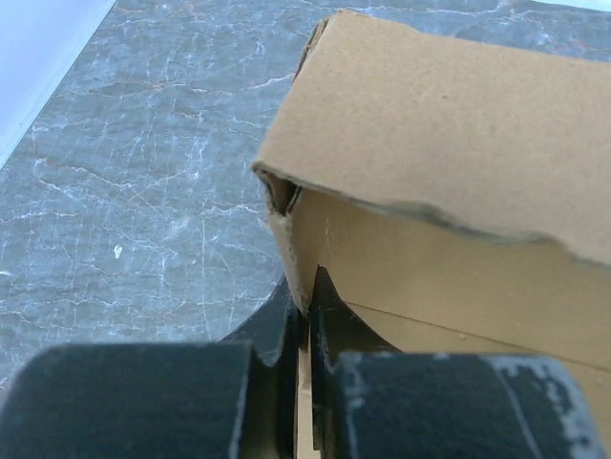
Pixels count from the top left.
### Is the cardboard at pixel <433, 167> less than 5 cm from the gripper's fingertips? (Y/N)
N

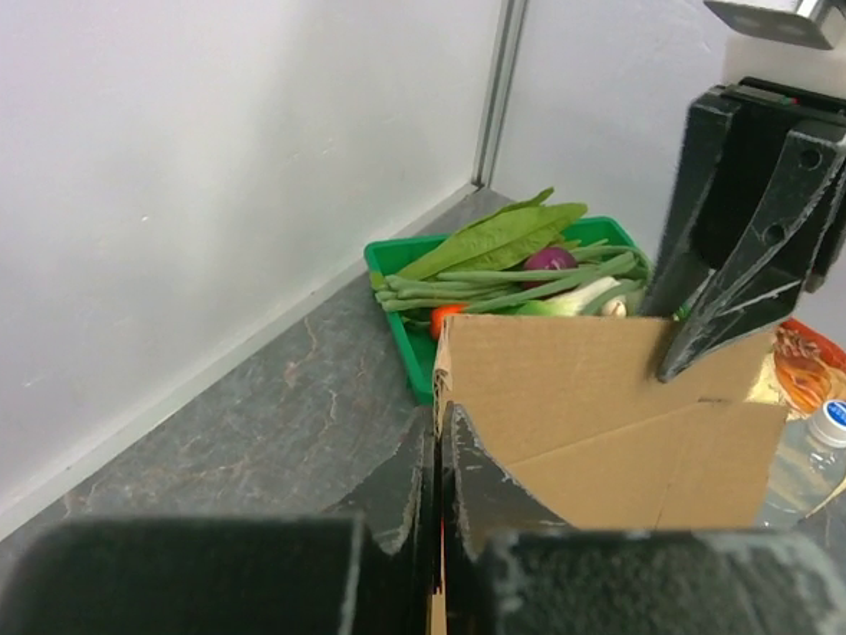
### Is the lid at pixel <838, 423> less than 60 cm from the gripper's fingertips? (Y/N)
Y

